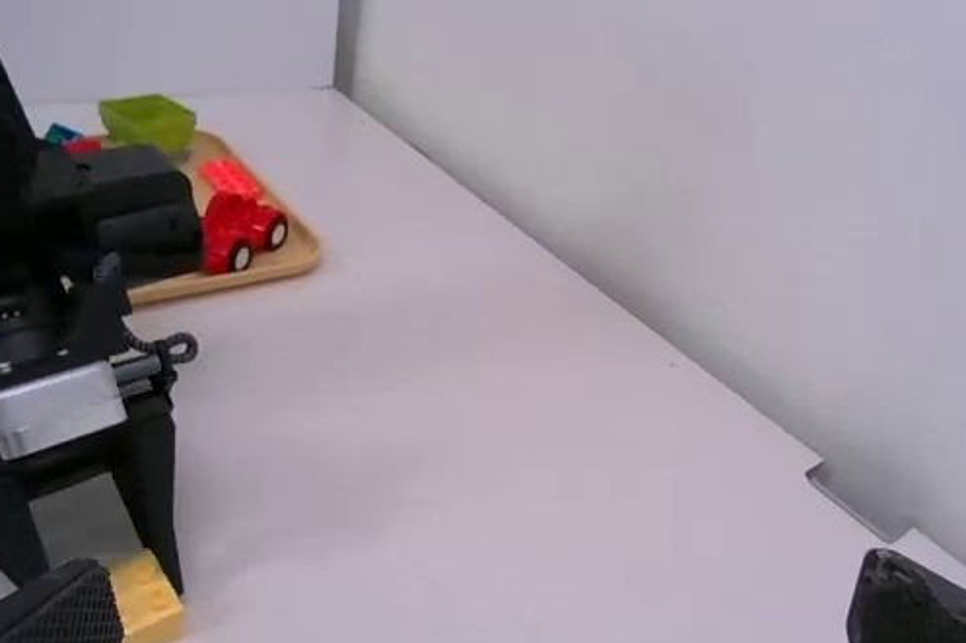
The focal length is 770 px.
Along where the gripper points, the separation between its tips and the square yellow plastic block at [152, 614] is 163 mm.
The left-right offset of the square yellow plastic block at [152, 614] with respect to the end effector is 139 mm to the left.
